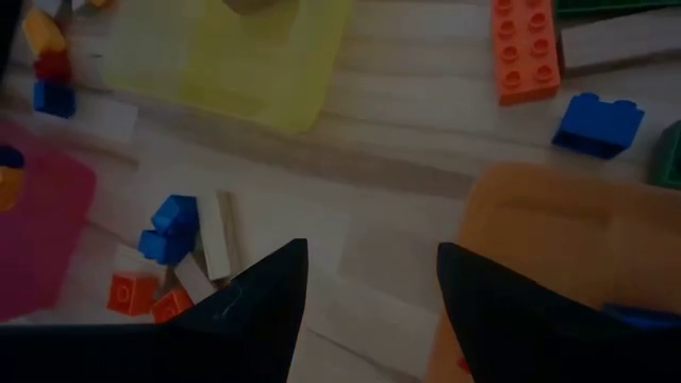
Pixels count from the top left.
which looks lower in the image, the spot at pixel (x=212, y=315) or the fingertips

the spot at pixel (x=212, y=315)

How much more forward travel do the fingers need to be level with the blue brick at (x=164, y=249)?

approximately 15.6 centimetres

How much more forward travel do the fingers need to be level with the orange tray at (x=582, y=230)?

approximately 8.4 centimetres

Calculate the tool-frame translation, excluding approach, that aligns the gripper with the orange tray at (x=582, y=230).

right: 12.7 centimetres, down: 3.4 centimetres

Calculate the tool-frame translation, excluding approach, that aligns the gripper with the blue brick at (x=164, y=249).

left: 16.1 centimetres, down: 8.9 centimetres

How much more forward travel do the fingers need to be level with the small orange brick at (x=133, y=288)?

approximately 14.7 centimetres

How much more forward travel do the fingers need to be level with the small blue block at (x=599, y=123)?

approximately 8.3 centimetres

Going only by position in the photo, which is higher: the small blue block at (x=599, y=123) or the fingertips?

the small blue block at (x=599, y=123)

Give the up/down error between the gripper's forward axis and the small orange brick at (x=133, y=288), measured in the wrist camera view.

down: 12.1 centimetres

